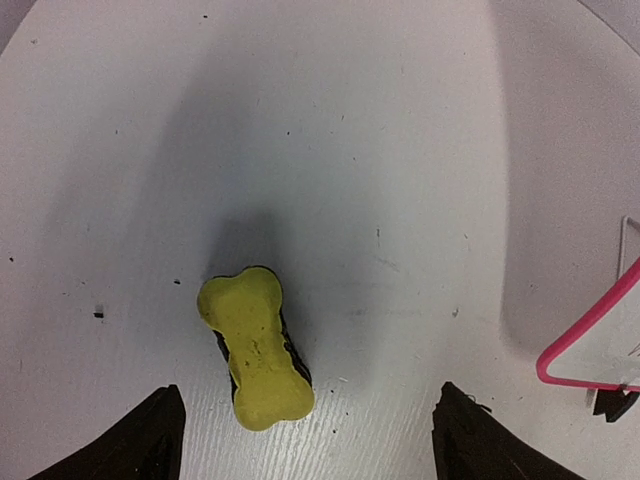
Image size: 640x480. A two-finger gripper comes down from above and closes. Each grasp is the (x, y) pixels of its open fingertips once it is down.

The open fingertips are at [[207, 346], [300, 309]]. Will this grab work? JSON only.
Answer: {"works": true}

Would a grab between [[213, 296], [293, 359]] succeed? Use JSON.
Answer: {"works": false, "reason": "too_narrow"}

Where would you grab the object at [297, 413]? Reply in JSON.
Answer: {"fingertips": [[202, 361], [314, 329]]}

